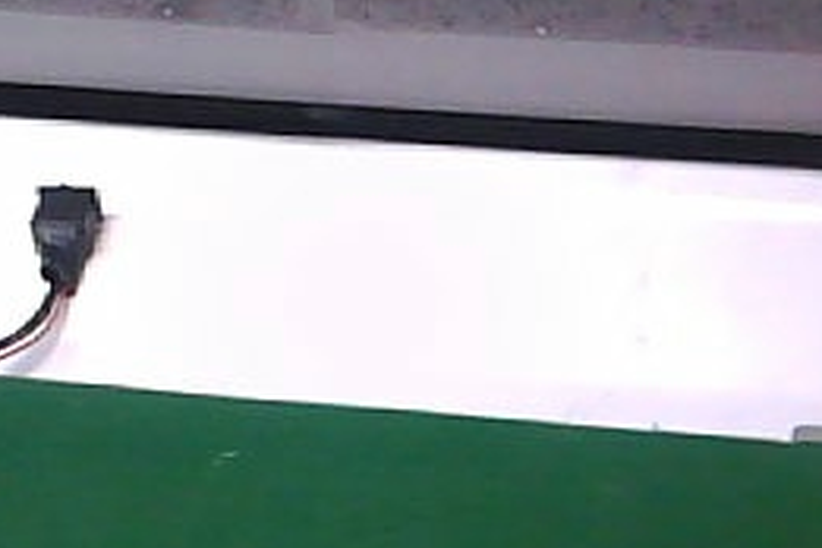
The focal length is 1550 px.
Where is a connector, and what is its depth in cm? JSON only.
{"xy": [70, 212], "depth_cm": 51.0}
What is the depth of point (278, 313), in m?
0.495
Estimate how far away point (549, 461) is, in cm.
36.2
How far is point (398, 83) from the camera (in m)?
0.540
